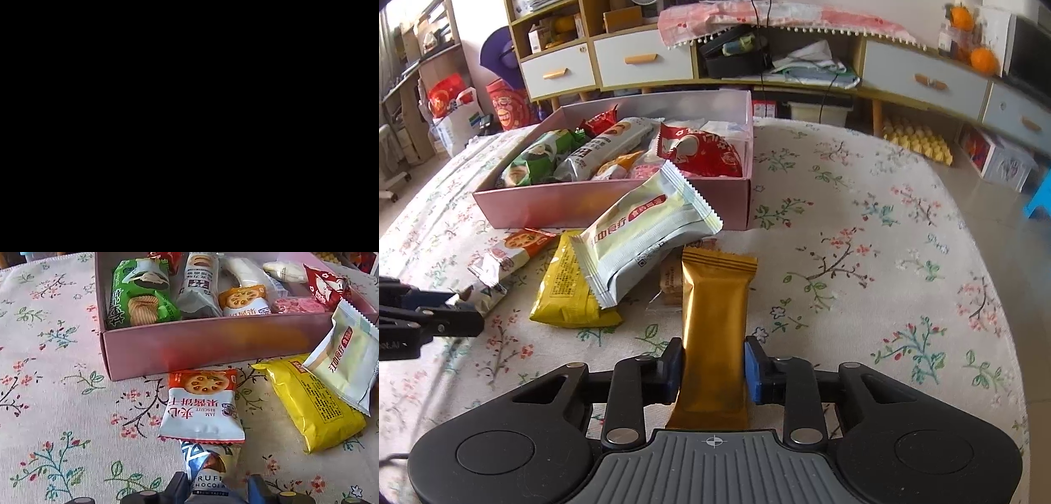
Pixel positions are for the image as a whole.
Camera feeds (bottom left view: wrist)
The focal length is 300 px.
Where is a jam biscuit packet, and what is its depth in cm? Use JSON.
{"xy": [201, 408], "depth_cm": 18.5}
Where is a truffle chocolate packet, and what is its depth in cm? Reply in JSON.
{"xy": [211, 480], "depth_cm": 14.7}
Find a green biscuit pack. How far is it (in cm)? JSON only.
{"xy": [139, 292], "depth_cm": 20.5}
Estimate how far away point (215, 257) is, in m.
0.301
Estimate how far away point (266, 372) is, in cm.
21.6
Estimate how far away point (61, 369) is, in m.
0.207
